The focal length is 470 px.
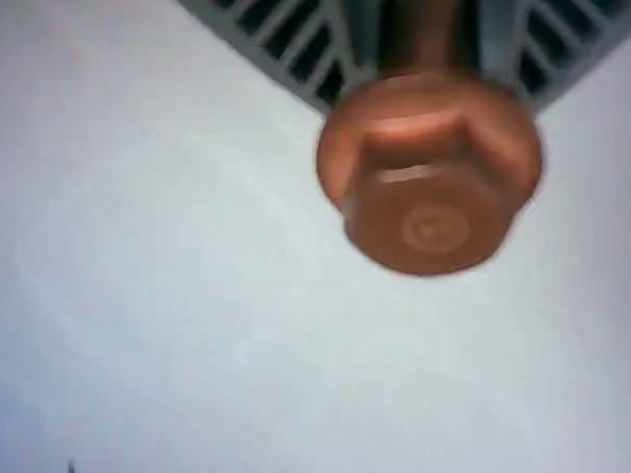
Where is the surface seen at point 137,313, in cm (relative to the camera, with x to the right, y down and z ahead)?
(-11.2, 4.9, 29.7)

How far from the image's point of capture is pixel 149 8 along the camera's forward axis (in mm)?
239

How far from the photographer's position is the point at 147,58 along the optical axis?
0.810ft

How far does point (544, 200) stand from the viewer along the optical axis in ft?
0.735

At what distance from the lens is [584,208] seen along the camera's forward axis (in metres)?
0.221

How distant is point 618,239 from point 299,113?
0.163 m

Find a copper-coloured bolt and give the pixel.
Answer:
(428,179)

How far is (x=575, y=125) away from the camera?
0.212 m

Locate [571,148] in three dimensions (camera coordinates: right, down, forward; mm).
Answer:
(115, -40, 215)

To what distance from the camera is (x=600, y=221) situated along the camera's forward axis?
0.727 feet

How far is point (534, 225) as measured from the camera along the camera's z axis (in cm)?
22.8

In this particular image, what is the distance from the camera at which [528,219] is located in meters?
0.228
